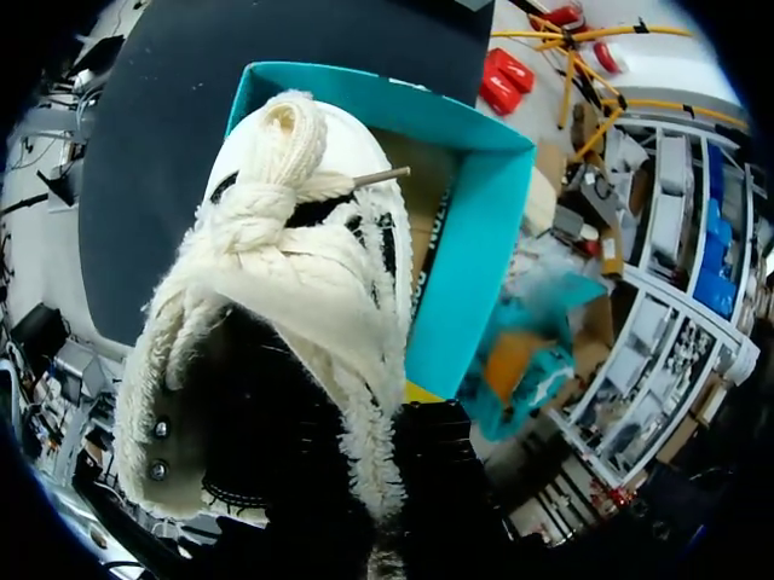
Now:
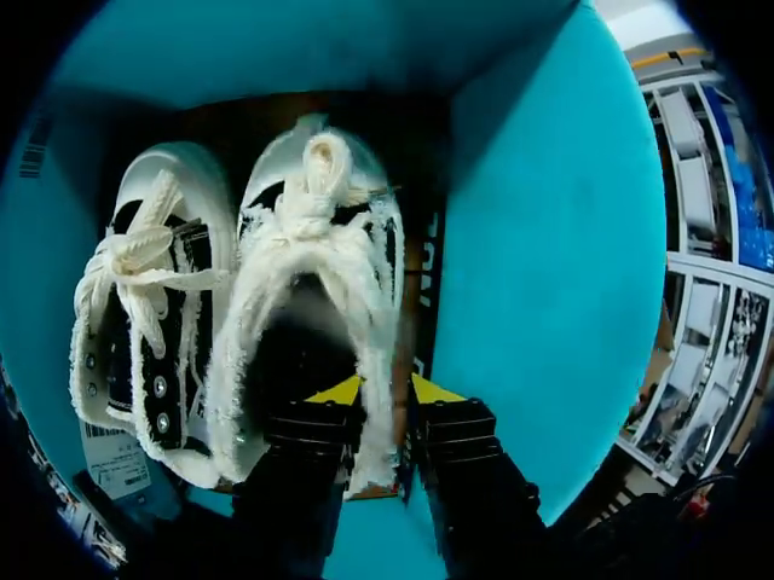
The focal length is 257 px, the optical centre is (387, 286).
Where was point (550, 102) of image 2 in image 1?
[497, 187]
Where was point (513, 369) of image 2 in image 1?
[464, 273]
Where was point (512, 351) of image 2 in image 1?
[464, 266]
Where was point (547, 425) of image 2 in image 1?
[474, 292]
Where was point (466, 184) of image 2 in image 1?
[459, 202]
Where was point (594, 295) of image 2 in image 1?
[490, 250]
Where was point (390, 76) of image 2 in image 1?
[439, 141]
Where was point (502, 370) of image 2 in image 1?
[460, 274]
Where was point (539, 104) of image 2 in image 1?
[494, 185]
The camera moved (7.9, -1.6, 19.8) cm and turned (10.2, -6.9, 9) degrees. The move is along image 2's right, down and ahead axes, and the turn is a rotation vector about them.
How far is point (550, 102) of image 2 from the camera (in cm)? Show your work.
In image 1: (497, 187)
Lens distortion: too large to triangulate
Estimated depth ≈ 6.6 cm
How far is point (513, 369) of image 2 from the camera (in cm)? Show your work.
In image 1: (464, 273)
Lens distortion: too large to triangulate
Estimated depth ≈ 9.7 cm
